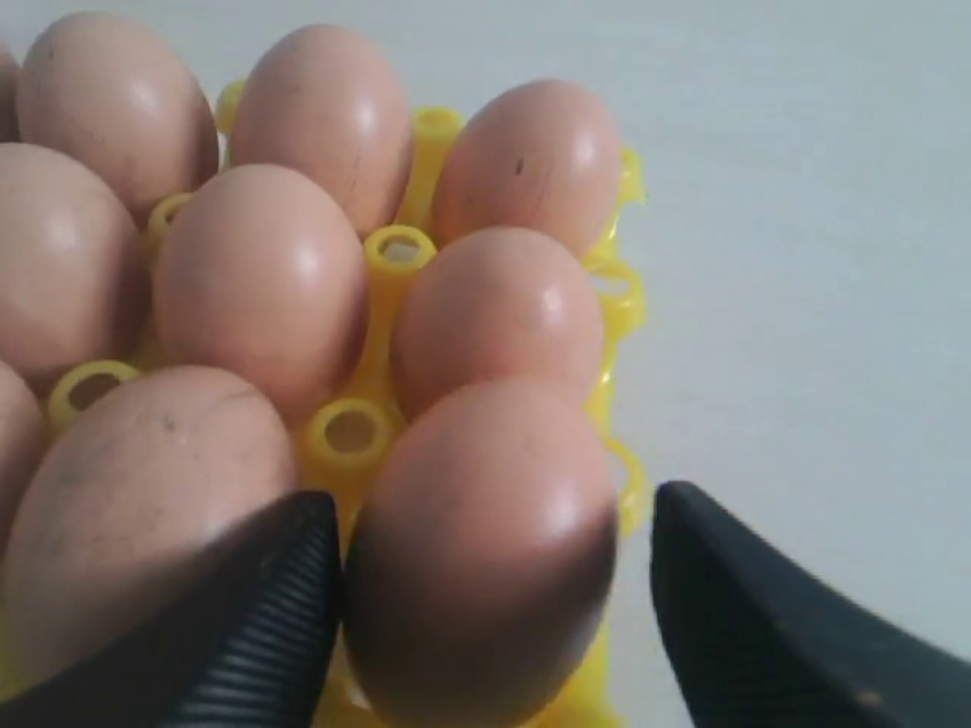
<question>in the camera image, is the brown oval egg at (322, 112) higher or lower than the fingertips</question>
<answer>Higher</answer>
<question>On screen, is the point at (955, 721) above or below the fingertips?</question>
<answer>Below</answer>
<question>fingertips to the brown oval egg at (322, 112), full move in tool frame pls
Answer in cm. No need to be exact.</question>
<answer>Left 3 centimetres; up 6 centimetres; forward 6 centimetres</answer>
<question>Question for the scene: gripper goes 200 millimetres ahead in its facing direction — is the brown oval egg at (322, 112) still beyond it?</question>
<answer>No</answer>
